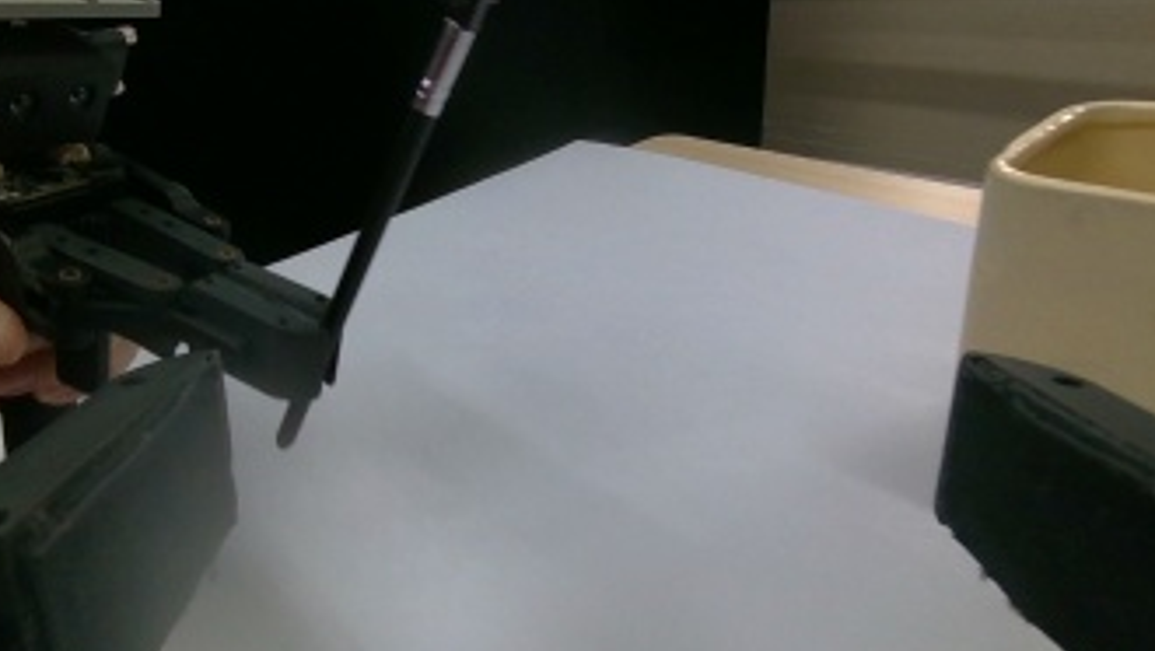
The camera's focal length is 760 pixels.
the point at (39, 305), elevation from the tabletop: 12.6 cm
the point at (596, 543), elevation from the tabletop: 0.0 cm
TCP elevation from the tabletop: 13.5 cm
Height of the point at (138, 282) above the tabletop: 12.8 cm
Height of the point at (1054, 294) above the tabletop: 7.7 cm
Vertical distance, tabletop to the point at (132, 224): 13.2 cm
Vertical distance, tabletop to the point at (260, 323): 11.3 cm
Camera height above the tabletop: 19.9 cm
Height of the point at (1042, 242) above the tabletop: 9.2 cm
